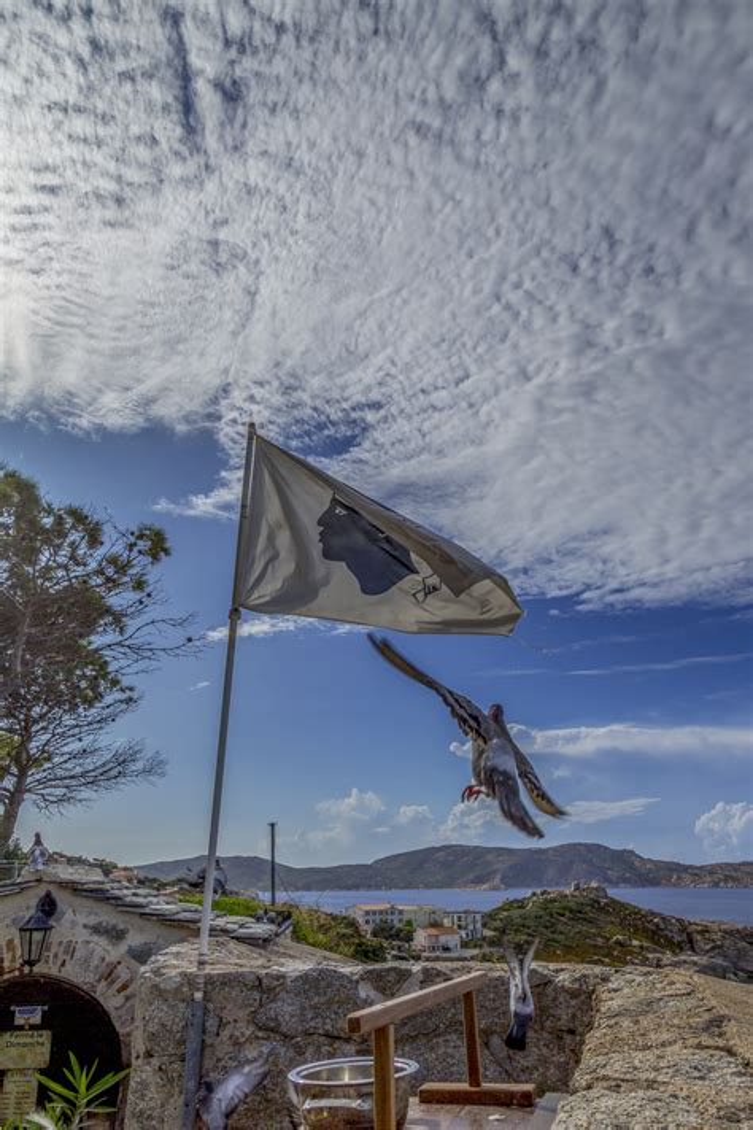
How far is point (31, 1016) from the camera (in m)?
7.898
